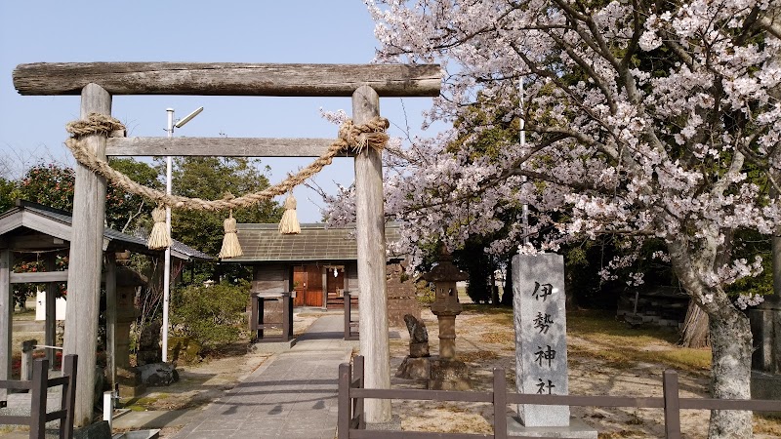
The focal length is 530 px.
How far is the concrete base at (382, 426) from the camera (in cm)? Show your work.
Opposite edges: (365, 424), (401, 424)
Actual size: about 35.2 cm
Size in the image = 401 - 365 = 36 px
Distance from the camera = focal length * actual size / size in the image = 530 * 35.2 / 36 = 518.2 cm
